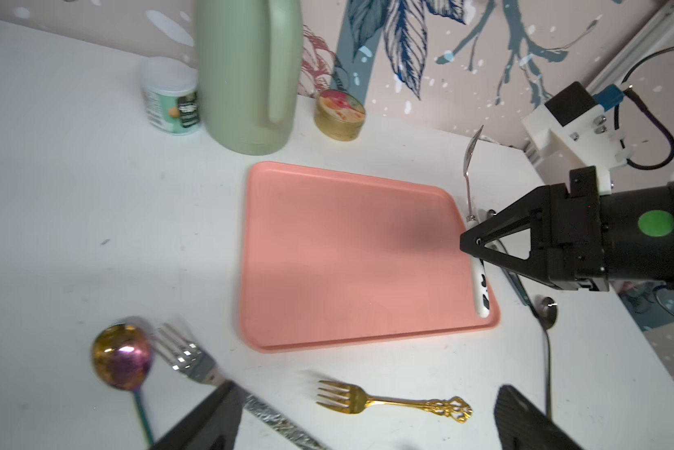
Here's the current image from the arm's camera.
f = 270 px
In pixel coordinates, is x of the silver fork at pixel (186, 358) minus x of the gold fork at pixel (349, 396) positive or negative? Format: JSON
=> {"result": "negative"}
In the camera's view, which way, left or right, should the silver fork at pixel (186, 358) be pushed to move it away from the gripper? Format: JSON
=> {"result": "left"}
